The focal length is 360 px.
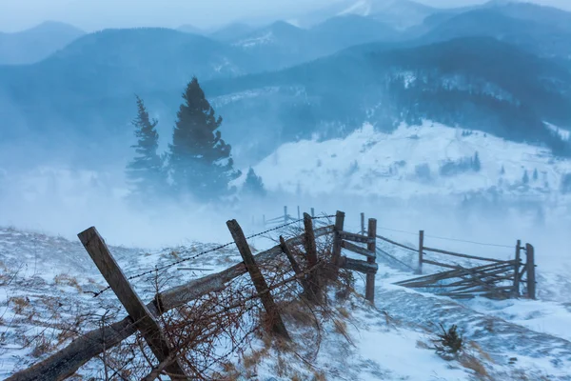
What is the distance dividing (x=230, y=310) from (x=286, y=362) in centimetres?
118

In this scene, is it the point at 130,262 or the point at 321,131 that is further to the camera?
the point at 321,131

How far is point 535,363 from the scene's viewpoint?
712 centimetres

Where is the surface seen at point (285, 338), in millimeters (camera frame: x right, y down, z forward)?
(7, 2215, 5398)

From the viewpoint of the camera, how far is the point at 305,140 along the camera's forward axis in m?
73.1

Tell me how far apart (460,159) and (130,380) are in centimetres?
6379

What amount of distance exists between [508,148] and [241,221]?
49.3 metres

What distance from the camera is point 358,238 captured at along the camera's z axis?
816 cm

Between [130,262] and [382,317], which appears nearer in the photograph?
[382,317]

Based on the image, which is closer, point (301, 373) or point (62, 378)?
point (62, 378)

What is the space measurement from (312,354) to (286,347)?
0.45 m

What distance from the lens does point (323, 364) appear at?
17.2 ft

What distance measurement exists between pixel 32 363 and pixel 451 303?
11.2 metres

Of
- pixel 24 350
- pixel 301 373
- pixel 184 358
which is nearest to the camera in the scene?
pixel 184 358

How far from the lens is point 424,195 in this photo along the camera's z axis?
53.0 m

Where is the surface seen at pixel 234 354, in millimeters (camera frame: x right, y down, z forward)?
(-649, 2094, 4602)

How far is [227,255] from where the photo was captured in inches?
480

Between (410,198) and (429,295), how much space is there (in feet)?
138

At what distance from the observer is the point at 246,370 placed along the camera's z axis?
14.4ft

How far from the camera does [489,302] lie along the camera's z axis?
12992mm

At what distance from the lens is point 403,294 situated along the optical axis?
42.3 ft

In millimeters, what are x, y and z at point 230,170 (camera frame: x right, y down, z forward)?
(-6200, -2318, 40875)

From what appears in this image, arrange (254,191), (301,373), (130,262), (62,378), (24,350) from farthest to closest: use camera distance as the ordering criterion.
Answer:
(254,191)
(130,262)
(301,373)
(24,350)
(62,378)
